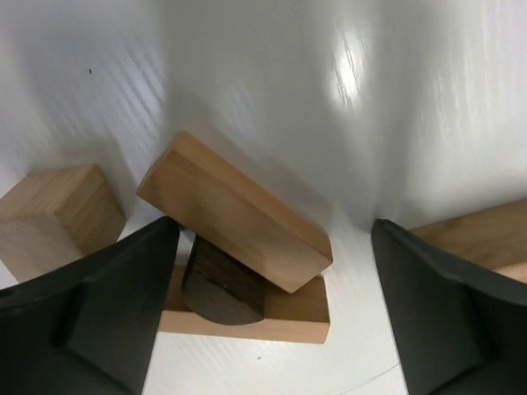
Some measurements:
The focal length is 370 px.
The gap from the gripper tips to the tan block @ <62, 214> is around 2.9 inches.
